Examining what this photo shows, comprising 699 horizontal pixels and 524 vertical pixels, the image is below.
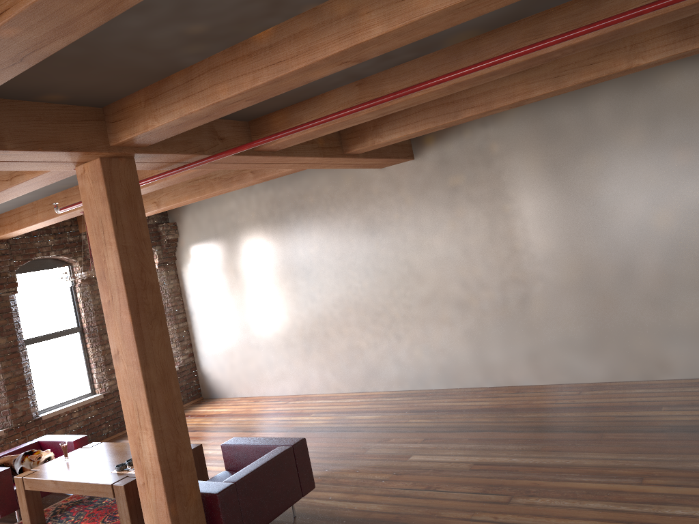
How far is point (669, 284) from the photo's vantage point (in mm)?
6557

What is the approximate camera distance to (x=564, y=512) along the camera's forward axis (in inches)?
168

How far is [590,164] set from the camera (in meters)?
6.86

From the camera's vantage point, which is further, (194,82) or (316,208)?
(316,208)

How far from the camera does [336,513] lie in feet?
16.4

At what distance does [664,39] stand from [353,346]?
566 cm

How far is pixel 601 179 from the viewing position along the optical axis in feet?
22.4

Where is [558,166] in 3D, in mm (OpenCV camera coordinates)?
(2433, -793, 7054)

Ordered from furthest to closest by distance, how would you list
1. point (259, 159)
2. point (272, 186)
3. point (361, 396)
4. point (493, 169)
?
point (272, 186), point (361, 396), point (493, 169), point (259, 159)

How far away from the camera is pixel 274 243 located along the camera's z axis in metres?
9.41

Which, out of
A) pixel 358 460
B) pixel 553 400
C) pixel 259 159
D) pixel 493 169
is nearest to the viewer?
pixel 259 159

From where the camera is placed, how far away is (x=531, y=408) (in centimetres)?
661

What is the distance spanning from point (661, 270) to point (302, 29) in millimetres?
5212

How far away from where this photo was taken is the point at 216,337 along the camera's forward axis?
10.3 meters

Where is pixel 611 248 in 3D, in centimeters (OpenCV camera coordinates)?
(296, 17, 683)

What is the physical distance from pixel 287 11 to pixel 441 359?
593 centimetres

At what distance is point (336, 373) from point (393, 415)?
5.89 ft

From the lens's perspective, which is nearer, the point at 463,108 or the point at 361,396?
the point at 463,108

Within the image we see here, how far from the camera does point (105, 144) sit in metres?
4.04

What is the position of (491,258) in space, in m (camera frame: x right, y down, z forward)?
(1.78, 0.31, 7.58)

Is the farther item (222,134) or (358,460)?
(358,460)

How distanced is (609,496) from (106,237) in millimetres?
4024

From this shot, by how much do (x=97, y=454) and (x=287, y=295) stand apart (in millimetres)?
3785
